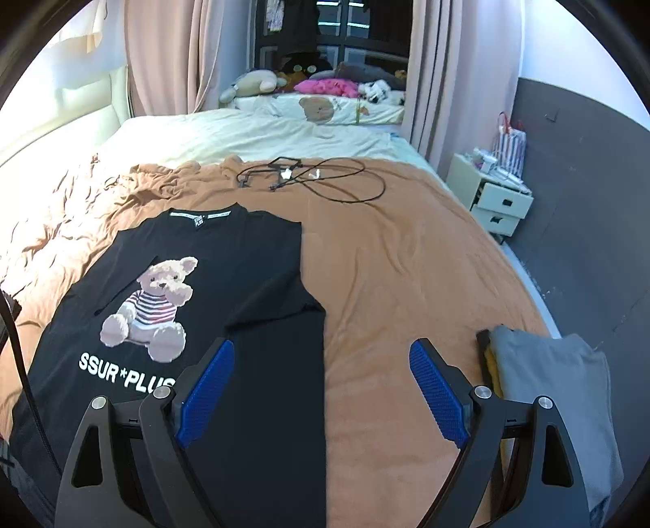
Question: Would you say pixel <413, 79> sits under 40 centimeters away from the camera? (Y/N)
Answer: N

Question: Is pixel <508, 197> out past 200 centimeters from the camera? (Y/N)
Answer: N

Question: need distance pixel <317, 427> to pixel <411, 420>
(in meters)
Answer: 0.127 meters

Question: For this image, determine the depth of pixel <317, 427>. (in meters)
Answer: 0.277 meters

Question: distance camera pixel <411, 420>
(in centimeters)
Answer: 29.0 centimeters

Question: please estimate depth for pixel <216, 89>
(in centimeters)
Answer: 108.2 centimeters

